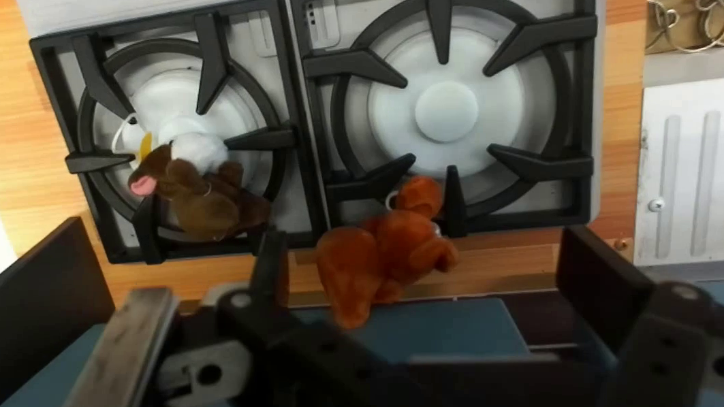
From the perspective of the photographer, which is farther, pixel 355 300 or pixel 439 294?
pixel 439 294

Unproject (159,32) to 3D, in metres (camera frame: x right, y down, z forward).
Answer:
(-0.105, -0.088, 0.252)

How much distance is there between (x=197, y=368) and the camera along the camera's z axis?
10.0 cm

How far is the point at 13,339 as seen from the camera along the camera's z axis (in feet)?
0.838

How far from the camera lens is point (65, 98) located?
26.3 centimetres

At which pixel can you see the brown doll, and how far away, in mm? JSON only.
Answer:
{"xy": [182, 193], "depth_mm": 233}

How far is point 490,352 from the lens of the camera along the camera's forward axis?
229mm

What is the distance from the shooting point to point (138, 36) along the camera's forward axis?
0.832ft

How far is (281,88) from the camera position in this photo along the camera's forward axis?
0.254 meters

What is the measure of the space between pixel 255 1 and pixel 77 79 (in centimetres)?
11.0

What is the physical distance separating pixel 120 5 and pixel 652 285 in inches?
10.18

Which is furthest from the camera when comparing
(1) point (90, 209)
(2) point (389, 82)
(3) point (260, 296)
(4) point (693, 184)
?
(1) point (90, 209)

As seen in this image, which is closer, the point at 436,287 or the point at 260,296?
the point at 260,296

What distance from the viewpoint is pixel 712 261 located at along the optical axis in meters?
0.294

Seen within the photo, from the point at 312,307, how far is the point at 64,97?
0.184 meters

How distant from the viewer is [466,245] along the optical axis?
29.9 cm

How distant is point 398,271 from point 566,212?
9.8cm

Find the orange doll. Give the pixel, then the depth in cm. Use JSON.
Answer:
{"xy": [385, 254], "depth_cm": 24.6}

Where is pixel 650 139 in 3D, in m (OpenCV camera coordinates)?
(0.152, -0.034, 0.270)

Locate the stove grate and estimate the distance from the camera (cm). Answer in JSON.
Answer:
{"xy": [312, 71], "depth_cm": 23.7}
